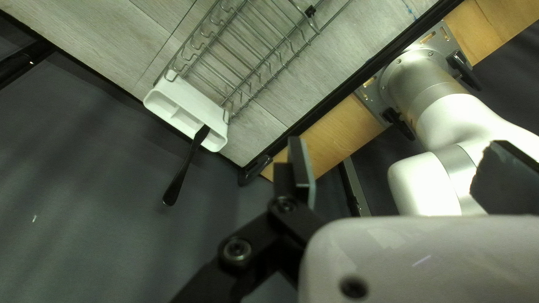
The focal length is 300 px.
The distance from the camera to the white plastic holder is 22 inches.
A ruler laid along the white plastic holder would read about 6 inches.
